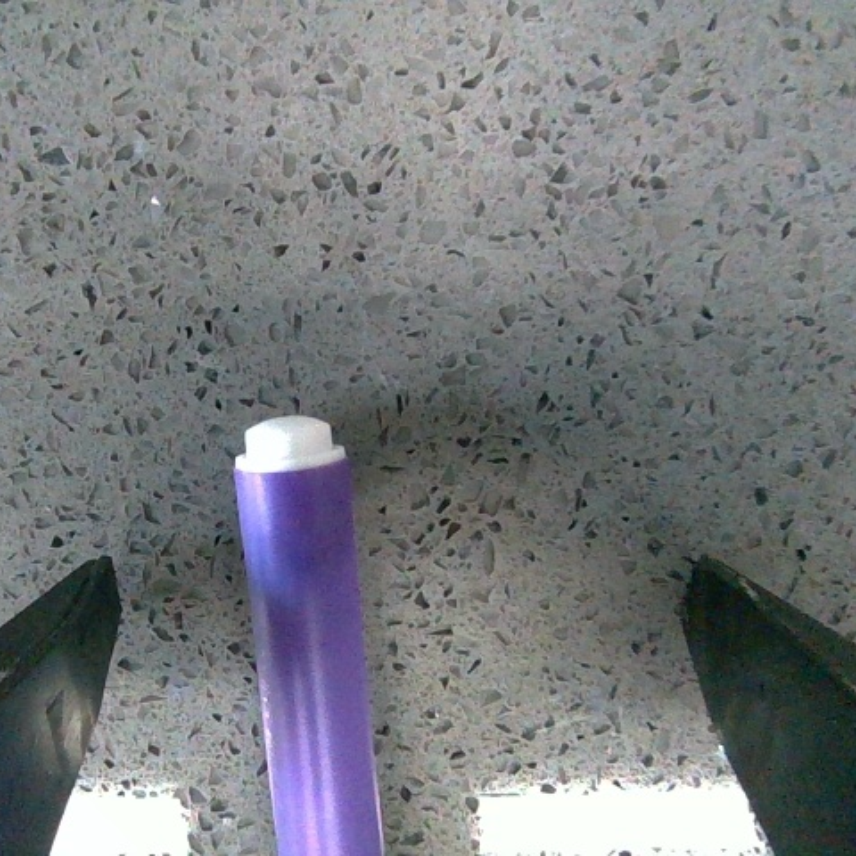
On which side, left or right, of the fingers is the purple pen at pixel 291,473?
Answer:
Left.
